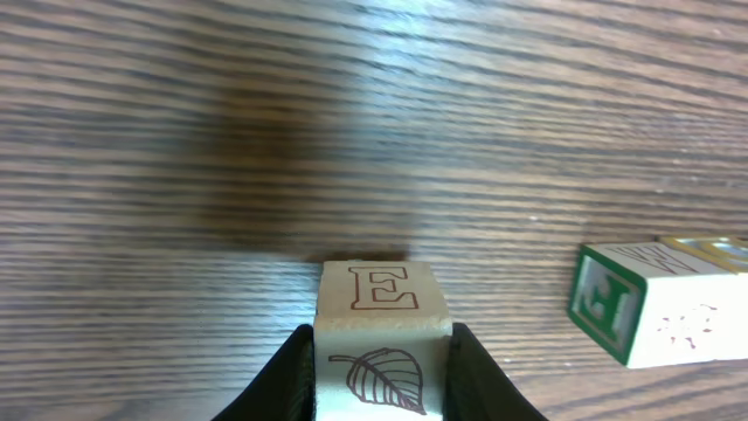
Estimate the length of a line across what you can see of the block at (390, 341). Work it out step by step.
Physical size ~ 2.9 cm
Edges: (314, 341), (448, 341)
Size in the image = 448 - 314 = 134 px
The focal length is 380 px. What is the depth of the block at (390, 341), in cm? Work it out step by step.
Depth = focal length * physical size / size in the image = 380 * 2.9 / 134 = 8.2 cm
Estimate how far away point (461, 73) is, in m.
0.107
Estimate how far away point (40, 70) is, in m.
0.091
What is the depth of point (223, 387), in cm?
12.6
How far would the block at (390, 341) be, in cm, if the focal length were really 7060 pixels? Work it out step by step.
Depth = focal length * physical size / size in the image = 7060 * 2.9 / 134 = 152.8 cm
